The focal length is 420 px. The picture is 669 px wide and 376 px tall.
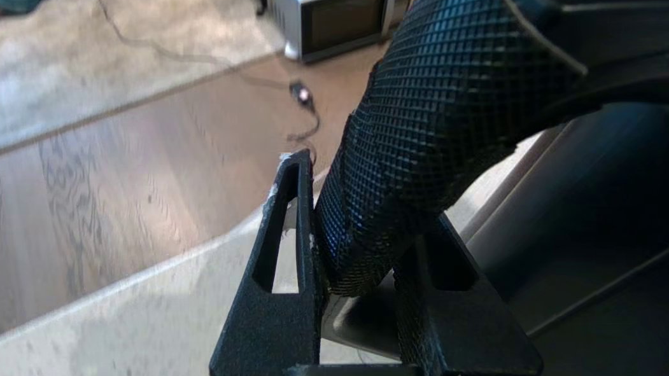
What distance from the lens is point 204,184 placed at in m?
1.358

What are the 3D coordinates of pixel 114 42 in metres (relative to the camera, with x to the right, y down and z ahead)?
(-0.963, -0.639, 1.742)

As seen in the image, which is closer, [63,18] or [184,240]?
[184,240]

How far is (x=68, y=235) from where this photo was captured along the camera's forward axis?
123.7cm

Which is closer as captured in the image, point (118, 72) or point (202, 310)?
point (202, 310)

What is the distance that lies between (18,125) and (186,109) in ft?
2.043

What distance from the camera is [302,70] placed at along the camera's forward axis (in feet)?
5.467

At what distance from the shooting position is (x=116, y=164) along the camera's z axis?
54.65 inches

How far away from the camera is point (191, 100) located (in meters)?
1.559

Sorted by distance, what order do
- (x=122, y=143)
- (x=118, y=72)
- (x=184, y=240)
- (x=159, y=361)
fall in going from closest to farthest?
(x=159, y=361)
(x=184, y=240)
(x=122, y=143)
(x=118, y=72)

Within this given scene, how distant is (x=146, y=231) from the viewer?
1259mm

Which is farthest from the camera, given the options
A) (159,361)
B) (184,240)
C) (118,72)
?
(118,72)

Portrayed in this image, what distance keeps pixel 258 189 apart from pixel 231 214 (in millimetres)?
123

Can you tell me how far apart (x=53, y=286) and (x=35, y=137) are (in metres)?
0.612

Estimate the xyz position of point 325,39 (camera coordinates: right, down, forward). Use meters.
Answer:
(-0.036, -0.584, 1.606)

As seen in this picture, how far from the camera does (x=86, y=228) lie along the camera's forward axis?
1.253 metres

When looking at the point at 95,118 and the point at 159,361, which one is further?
the point at 95,118

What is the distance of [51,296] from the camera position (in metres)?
1.136

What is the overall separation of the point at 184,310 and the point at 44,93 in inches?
68.38

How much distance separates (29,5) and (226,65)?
106.5 centimetres

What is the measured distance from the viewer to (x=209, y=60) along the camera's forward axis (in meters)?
1.683

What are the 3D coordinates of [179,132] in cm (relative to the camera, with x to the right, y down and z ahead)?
(-56.8, -20.3, 147.5)

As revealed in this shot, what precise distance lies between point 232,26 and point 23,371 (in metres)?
1.803
